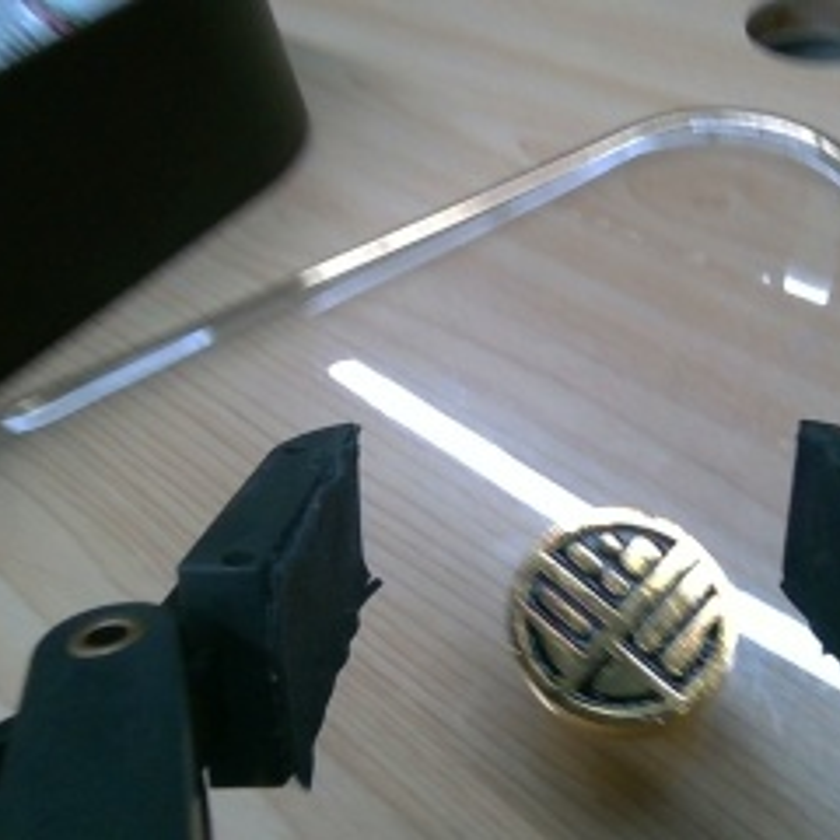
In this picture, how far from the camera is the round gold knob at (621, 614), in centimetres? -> Roughly 10.9 centimetres from the viewpoint.
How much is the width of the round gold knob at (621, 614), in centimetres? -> It measures about 3.2 centimetres.
